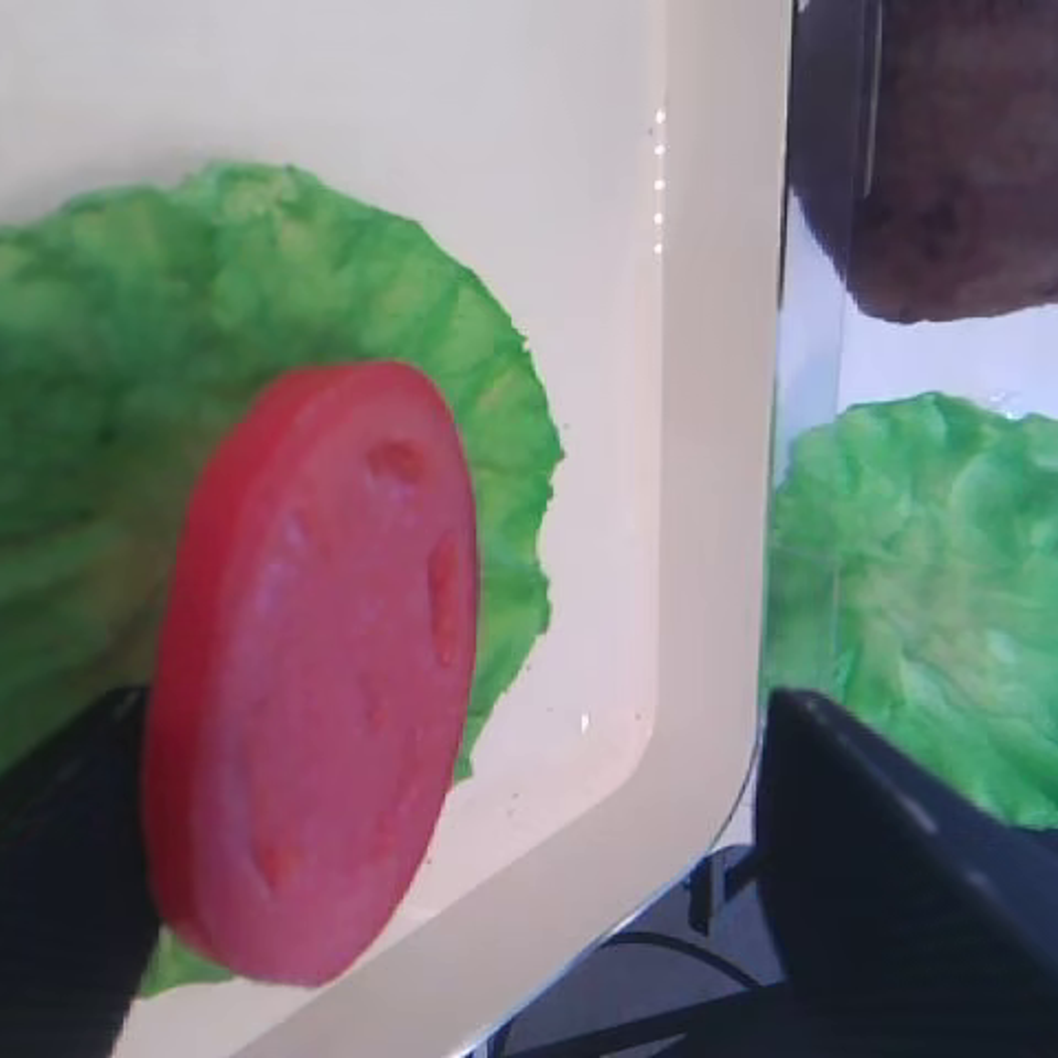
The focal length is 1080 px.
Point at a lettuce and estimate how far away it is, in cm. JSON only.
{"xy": [42, 508], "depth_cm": 13.5}
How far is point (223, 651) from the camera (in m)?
0.103
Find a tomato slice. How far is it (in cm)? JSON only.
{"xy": [316, 664], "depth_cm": 11.7}
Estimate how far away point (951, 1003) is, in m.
0.079
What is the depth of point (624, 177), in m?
0.224
